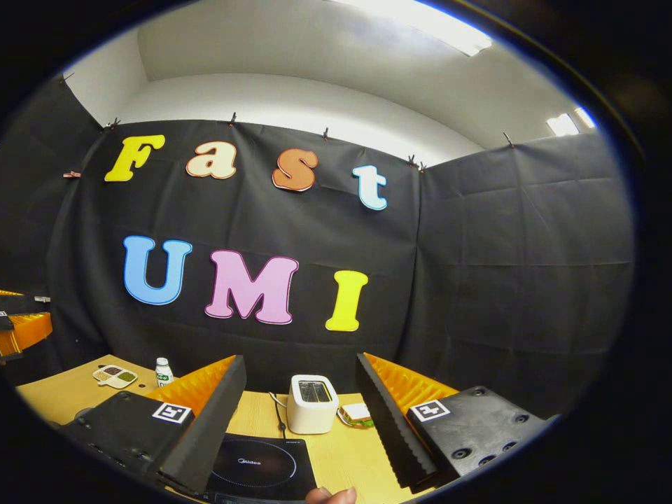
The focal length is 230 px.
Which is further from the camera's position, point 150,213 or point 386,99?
point 386,99

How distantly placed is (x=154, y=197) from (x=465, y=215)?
149.6 centimetres

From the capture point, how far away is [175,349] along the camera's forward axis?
0.73 meters

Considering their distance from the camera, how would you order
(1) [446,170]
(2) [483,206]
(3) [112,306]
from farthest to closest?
1. (1) [446,170]
2. (2) [483,206]
3. (3) [112,306]

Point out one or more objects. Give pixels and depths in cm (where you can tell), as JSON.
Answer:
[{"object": "compartment dish", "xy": [115, 376]}, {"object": "black induction cooktop", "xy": [260, 465]}, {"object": "sandwich", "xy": [355, 414], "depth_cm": 54.0}, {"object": "white toaster", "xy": [311, 402], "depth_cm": 46.8}]

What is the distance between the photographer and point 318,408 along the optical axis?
0.45 m

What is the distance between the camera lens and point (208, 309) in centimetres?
80.6

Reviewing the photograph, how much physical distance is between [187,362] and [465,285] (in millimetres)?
1322

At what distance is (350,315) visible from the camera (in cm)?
101.6

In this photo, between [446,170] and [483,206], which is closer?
[483,206]

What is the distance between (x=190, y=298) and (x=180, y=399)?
36.20 inches

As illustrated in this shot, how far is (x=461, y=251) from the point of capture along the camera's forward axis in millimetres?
973

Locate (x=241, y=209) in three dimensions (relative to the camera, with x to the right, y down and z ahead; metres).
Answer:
(-0.413, -0.218, 0.923)

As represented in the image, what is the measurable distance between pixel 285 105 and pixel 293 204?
1004 millimetres

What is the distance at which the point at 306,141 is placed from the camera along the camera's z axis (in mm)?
1121

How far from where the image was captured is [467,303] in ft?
2.84

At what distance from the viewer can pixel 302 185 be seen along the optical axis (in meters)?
1.04

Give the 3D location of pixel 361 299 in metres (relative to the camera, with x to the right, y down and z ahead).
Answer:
(0.126, 0.253, 1.049)
